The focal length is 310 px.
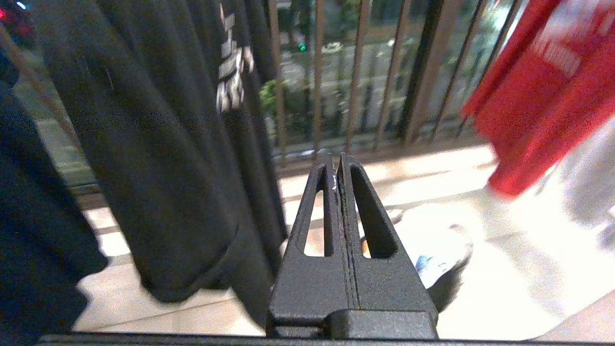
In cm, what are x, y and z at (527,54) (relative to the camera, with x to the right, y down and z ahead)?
(44.0, -24.8, 60.7)

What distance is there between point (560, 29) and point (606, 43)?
0.273ft

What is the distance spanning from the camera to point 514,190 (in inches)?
27.01

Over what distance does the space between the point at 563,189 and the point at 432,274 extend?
51.6 cm

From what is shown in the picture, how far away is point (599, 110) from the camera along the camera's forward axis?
519 millimetres

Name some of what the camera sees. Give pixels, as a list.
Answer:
- balcony bars (356, 76)
- black T-shirt (159, 144)

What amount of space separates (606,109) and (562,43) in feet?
0.452

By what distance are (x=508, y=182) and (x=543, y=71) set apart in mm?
236

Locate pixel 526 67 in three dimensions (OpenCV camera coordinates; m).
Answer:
(0.443, -0.223, 0.614)

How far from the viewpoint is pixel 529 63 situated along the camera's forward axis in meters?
0.607

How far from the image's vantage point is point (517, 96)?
64.5 cm

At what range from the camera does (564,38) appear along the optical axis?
54.3cm

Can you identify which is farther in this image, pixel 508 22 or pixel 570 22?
pixel 508 22

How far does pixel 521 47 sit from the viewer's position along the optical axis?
0.629 m

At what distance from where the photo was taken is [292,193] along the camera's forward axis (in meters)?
1.215

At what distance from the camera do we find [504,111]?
26.92 inches
